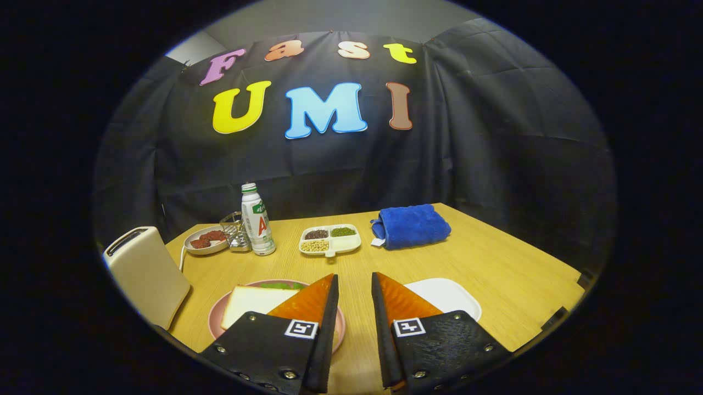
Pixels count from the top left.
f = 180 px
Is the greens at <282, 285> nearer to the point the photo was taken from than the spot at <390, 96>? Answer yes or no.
yes

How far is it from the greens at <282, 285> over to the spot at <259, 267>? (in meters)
0.120 m

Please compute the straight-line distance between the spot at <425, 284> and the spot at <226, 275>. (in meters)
0.436 m

